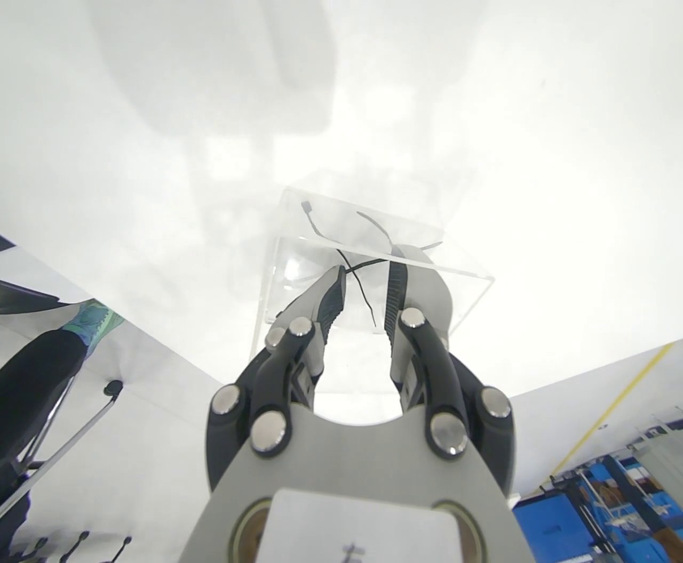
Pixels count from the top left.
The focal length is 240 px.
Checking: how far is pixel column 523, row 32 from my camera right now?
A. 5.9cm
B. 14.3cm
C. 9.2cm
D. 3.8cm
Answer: C
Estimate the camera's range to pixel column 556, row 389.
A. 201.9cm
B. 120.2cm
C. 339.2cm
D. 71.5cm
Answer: A
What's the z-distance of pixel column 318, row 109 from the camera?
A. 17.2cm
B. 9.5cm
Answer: B
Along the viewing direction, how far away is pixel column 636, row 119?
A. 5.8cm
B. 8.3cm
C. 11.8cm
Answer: C
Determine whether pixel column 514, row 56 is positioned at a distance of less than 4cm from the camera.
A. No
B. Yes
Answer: A
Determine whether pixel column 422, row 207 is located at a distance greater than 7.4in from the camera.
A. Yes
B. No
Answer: B
